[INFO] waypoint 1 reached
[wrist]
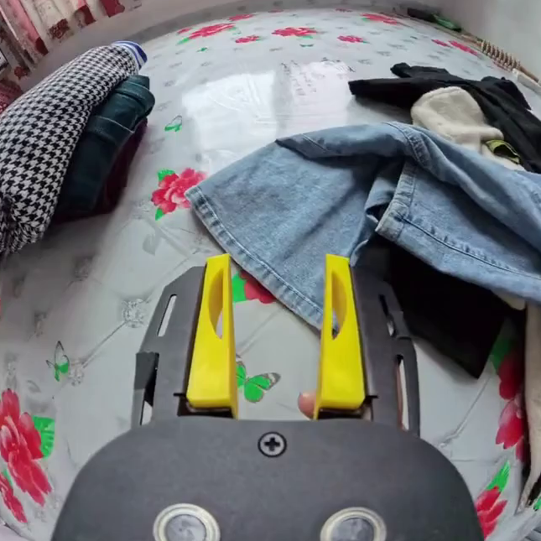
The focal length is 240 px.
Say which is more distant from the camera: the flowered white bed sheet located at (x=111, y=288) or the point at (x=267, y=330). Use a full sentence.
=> In terms of distance to the camera, between the flowered white bed sheet located at (x=111, y=288) and the point at (x=267, y=330) the larger belongs to the flowered white bed sheet located at (x=111, y=288).
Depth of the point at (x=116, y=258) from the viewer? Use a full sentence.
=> From the viewpoint of this photo, the point at (x=116, y=258) is 25.8 cm away.
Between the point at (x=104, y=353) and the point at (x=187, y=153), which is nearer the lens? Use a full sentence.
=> Comparing how far the point at (x=187, y=153) and the point at (x=104, y=353) are from the camera, the nearer is the point at (x=104, y=353).
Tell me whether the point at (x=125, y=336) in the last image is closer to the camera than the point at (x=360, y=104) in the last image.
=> Yep
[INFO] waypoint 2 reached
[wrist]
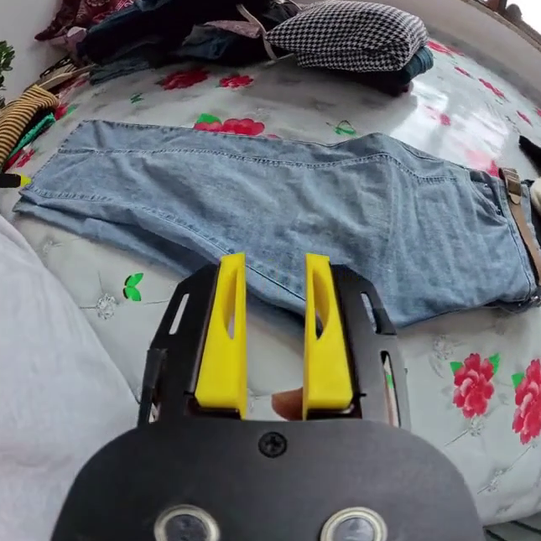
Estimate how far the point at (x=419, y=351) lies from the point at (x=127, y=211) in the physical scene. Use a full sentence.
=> The 3D distance between the point at (x=127, y=211) and the point at (x=419, y=351) comes to 41.1 cm.
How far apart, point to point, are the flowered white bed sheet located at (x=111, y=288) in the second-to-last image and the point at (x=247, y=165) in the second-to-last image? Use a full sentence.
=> The segment joining the flowered white bed sheet located at (x=111, y=288) in the second-to-last image and the point at (x=247, y=165) in the second-to-last image has a length of 22.0 cm.
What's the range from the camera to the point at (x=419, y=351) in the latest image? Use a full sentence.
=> From the lens, the point at (x=419, y=351) in the latest image is about 23.4 cm away.
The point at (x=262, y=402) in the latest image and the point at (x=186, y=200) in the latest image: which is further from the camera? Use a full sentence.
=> In terms of distance to the camera, between the point at (x=262, y=402) in the latest image and the point at (x=186, y=200) in the latest image the larger belongs to the point at (x=186, y=200) in the latest image.
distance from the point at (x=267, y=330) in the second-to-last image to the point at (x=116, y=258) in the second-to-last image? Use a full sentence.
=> The distance of the point at (x=267, y=330) in the second-to-last image from the point at (x=116, y=258) in the second-to-last image is about 20.7 cm.
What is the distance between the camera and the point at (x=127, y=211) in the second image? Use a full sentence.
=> The camera sees the point at (x=127, y=211) in the second image at a depth of 28.5 cm.
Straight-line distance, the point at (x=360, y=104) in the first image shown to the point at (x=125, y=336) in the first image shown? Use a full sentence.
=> distance from the point at (x=360, y=104) in the first image shown to the point at (x=125, y=336) in the first image shown is roughly 48.5 cm
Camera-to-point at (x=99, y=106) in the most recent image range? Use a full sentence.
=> The depth at the point at (x=99, y=106) in the most recent image is 46.4 cm.
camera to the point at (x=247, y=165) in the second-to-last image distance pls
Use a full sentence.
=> The point at (x=247, y=165) in the second-to-last image appears at a camera distance of 27.1 cm.
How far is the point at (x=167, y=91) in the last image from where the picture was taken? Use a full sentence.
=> Looking through the camera, the point at (x=167, y=91) in the last image is about 45.5 cm away.
